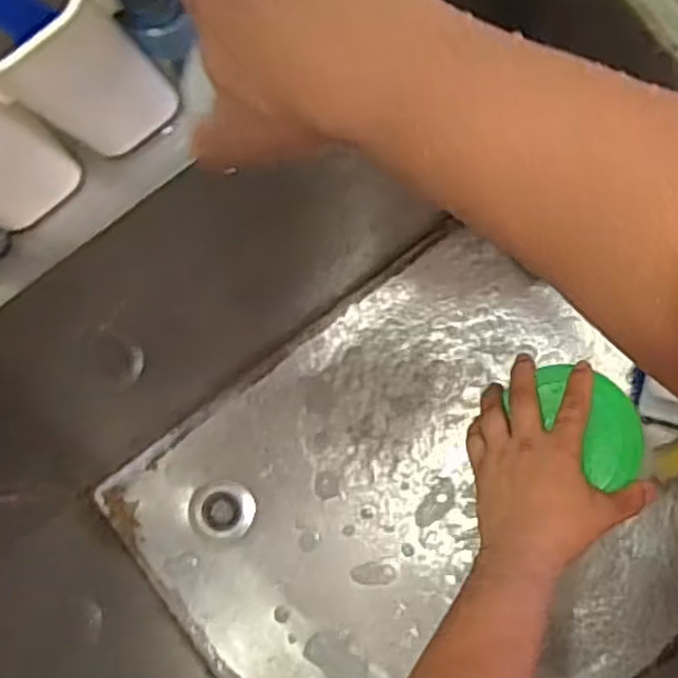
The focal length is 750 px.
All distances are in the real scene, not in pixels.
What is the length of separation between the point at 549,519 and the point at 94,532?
23.28 inches

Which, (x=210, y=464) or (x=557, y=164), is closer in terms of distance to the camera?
(x=557, y=164)

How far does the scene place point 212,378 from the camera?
0.99 m

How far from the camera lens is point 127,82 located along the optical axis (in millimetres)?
454

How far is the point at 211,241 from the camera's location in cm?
95.7

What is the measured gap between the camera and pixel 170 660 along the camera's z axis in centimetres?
85.2

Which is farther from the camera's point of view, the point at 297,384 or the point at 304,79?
the point at 297,384

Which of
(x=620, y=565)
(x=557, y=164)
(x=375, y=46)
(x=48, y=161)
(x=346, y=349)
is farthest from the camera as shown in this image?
(x=346, y=349)

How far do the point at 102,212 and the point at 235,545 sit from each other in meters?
0.47

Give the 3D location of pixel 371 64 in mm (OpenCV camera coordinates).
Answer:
(12, -84, 244)

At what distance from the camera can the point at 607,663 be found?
73.8 centimetres

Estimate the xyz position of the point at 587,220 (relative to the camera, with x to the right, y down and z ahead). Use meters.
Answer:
(0.073, -0.034, 0.212)

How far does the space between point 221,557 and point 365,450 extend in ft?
0.66

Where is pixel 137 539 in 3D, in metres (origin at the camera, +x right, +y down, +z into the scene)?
(-0.218, 0.231, 0.895)

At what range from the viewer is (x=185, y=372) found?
970 millimetres

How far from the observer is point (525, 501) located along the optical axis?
48.6 cm

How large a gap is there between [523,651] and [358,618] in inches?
16.97

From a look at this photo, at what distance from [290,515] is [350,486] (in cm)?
7.5

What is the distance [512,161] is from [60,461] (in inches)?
30.58

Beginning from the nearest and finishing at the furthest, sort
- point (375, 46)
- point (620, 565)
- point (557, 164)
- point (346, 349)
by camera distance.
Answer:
1. point (557, 164)
2. point (375, 46)
3. point (620, 565)
4. point (346, 349)

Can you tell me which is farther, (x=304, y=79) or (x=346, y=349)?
(x=346, y=349)

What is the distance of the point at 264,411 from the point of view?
0.89 meters

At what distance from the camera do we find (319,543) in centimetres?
83.4
